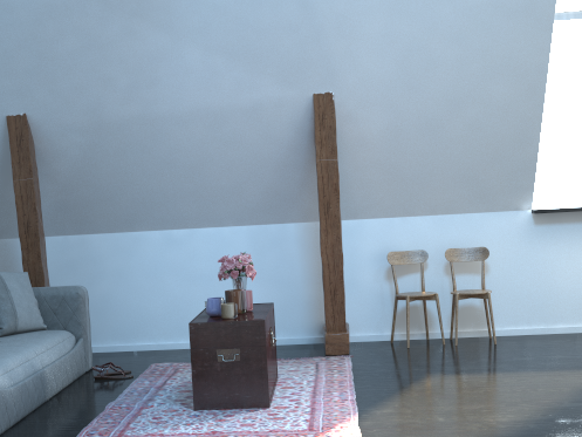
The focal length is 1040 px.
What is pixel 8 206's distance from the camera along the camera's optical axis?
800cm

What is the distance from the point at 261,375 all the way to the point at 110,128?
2.61 m

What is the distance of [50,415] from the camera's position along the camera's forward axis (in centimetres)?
578

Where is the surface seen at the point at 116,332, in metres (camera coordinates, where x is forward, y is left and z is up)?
(8.22, 1.39, -0.91)

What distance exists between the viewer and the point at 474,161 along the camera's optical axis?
305 inches

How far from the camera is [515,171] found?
7821 mm

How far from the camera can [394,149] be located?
7.67 m

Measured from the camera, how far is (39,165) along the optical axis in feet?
25.4

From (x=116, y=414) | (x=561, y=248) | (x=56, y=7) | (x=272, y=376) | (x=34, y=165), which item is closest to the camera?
(x=116, y=414)

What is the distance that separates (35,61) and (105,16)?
635 mm

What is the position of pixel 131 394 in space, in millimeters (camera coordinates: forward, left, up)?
(6307, 977, -1079)

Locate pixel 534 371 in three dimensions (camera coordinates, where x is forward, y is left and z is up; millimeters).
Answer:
(6494, -1484, -940)

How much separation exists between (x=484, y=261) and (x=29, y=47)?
369cm

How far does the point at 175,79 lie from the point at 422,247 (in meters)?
2.35

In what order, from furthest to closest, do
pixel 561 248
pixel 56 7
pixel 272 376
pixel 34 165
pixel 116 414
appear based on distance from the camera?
pixel 561 248, pixel 34 165, pixel 56 7, pixel 272 376, pixel 116 414

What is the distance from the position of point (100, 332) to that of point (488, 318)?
9.93ft

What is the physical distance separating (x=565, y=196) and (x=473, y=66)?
162 centimetres

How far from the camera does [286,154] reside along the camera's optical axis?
768cm

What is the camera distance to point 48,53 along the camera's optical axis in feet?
23.2

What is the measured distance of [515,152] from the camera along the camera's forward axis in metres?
7.70

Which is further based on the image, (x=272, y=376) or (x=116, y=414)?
(x=272, y=376)

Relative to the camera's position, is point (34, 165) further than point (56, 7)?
Yes

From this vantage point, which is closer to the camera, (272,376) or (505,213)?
(272,376)
